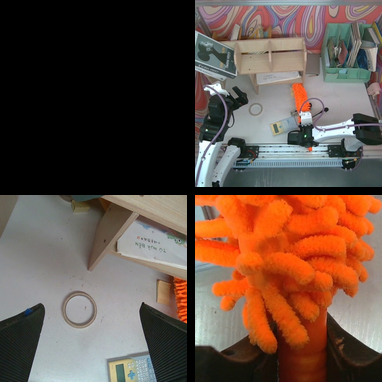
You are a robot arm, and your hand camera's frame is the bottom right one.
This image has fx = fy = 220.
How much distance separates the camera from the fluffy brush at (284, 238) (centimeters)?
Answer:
8.4
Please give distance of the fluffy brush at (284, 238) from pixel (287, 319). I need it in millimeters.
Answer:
31
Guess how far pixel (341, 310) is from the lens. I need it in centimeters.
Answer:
18.4
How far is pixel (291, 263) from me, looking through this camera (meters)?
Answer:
0.080
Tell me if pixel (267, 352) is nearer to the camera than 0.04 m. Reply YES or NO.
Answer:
NO
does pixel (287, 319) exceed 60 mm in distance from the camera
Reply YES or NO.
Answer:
YES
